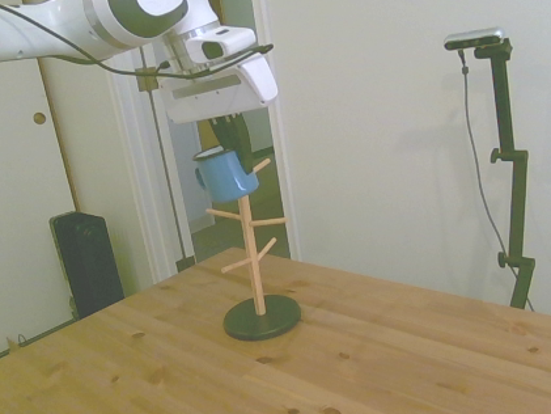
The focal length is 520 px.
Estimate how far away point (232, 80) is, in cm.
71.2
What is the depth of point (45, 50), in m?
0.64
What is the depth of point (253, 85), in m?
0.69
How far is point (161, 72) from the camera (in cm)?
79.3
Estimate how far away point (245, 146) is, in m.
0.78
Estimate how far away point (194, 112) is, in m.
0.78
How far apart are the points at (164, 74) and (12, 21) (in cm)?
22.7
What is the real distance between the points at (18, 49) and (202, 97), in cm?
23.7
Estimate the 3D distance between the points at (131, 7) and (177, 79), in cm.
17.1
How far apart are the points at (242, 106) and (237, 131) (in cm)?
5.3
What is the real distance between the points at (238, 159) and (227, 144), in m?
0.03
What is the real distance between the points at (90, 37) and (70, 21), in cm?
3.2
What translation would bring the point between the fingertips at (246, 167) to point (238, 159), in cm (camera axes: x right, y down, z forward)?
-1.0, -1.1, -1.6
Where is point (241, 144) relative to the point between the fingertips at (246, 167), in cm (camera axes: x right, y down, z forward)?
-0.4, -3.2, -3.0
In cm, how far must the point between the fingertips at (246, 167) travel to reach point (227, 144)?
4.7
